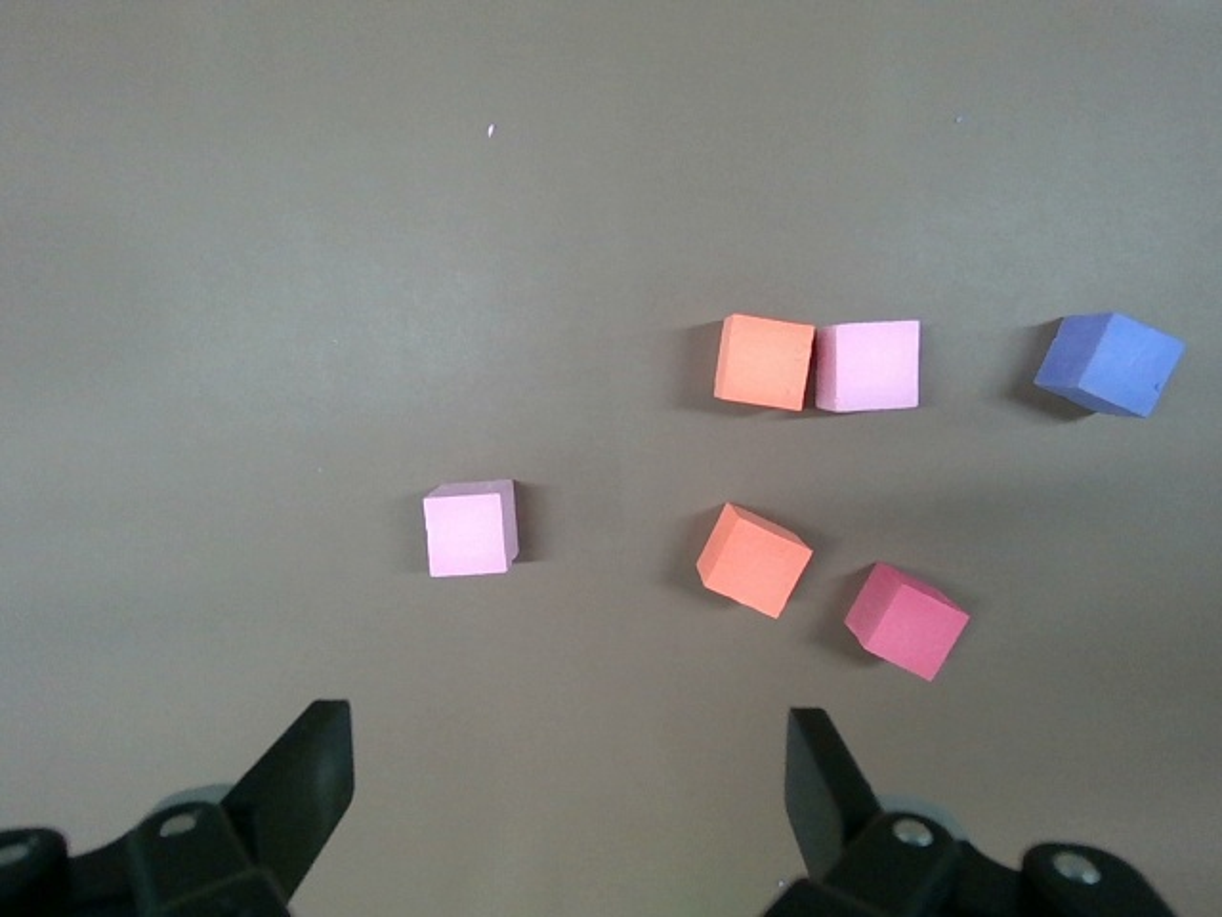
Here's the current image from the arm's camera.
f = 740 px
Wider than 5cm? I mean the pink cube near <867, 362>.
yes

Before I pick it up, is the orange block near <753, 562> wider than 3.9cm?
yes

